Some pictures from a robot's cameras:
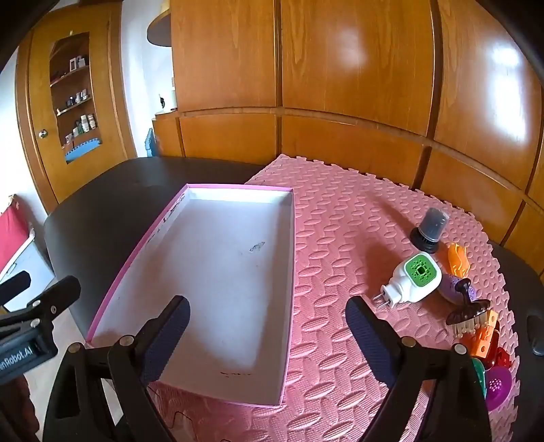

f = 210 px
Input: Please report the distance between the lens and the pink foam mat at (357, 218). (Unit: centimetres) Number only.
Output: 32.5
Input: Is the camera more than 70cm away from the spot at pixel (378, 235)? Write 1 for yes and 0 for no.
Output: 0
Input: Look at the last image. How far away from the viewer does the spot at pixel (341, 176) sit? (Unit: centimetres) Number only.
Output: 43.8
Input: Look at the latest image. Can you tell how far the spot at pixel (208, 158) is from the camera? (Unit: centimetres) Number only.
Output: 64.3
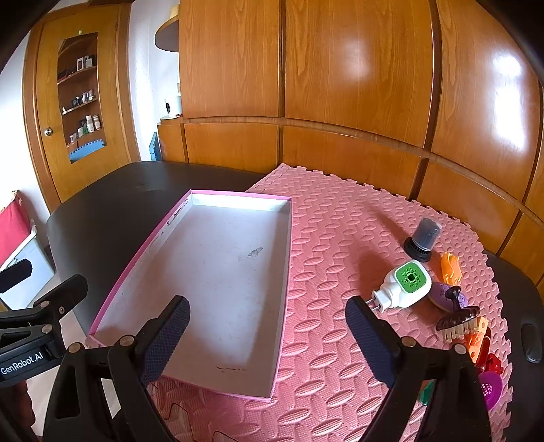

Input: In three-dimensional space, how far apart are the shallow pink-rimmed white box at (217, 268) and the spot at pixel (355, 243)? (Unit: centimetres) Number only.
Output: 21.0
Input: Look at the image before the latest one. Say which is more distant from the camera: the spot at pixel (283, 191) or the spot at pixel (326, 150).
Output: spot at pixel (326, 150)
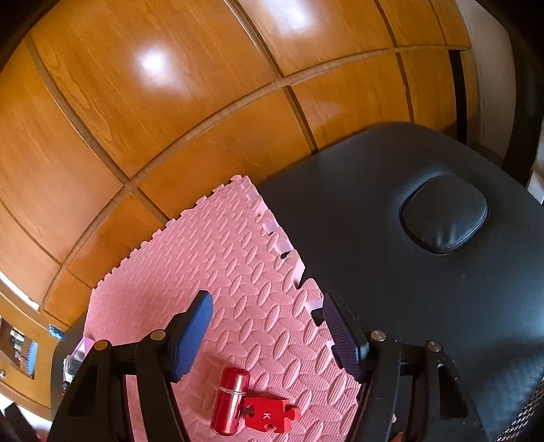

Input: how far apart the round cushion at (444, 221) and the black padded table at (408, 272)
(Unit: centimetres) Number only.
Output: 9.1
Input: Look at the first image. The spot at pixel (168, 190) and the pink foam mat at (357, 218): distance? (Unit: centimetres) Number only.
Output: 43.1
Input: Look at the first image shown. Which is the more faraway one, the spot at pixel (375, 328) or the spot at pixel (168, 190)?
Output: spot at pixel (168, 190)
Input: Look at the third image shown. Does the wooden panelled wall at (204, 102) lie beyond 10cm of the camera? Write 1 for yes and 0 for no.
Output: 1
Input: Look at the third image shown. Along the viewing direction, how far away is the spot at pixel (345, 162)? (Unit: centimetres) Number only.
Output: 35.2
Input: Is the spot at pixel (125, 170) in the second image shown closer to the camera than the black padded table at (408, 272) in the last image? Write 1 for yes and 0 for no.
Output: 0
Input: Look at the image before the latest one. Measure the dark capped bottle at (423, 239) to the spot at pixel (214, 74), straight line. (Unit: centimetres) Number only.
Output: 67.1
